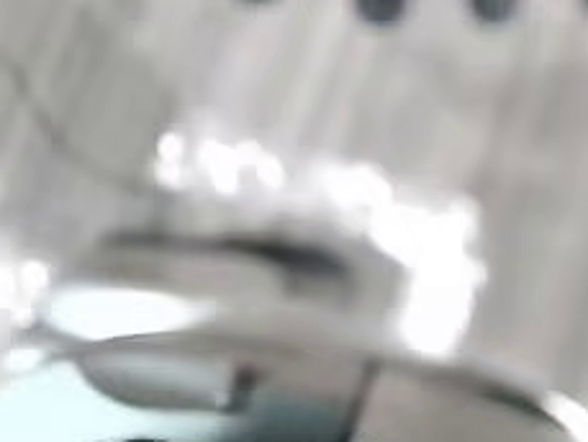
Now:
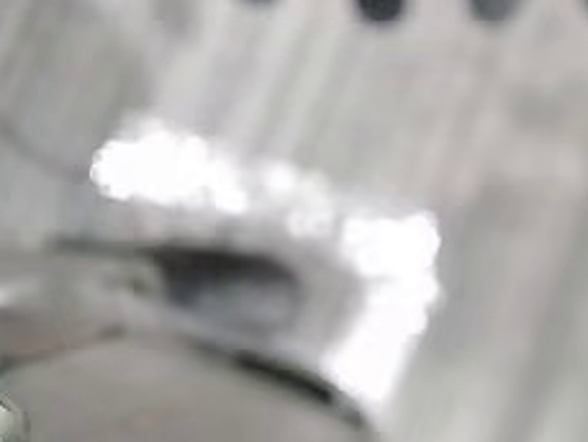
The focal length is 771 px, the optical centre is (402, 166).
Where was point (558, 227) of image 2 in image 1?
out of view
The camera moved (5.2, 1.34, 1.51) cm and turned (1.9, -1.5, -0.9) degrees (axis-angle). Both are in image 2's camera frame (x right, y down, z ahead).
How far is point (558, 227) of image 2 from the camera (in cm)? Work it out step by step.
In image 1: out of view, so can't triangulate
Depth by eye ≈ 60.6 cm
